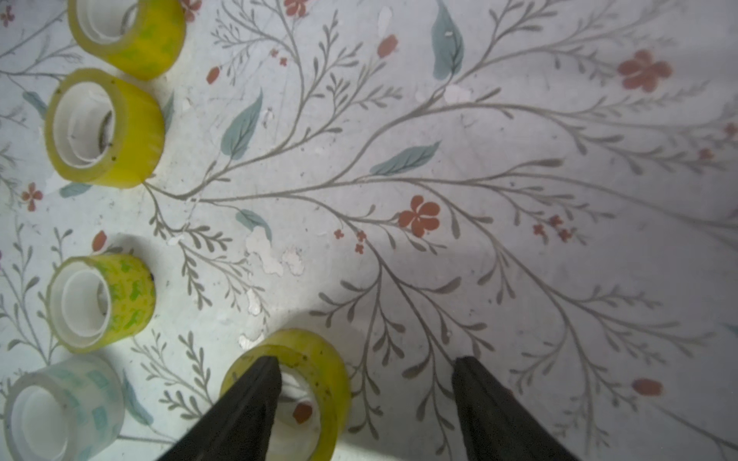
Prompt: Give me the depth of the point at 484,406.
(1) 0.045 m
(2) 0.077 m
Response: 2

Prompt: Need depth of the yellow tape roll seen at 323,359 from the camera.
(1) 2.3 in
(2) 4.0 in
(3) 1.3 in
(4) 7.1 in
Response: 2

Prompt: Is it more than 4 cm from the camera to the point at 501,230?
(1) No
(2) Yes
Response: 2

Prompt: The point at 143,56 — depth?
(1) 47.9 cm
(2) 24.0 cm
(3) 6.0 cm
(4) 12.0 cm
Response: 4

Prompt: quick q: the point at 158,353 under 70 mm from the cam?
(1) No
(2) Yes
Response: 1

